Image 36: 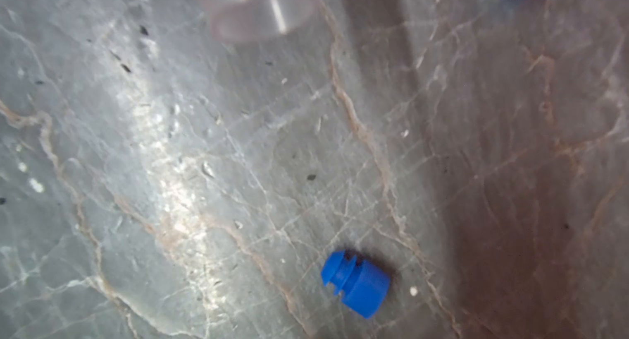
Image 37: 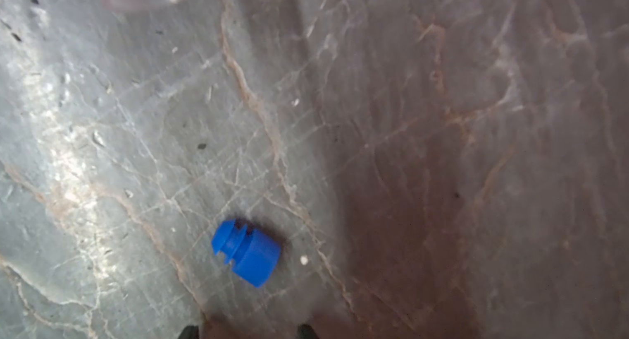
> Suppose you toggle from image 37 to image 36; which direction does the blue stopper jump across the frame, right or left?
Right
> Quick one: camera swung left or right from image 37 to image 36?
Left
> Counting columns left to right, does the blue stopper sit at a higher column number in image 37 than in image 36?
No
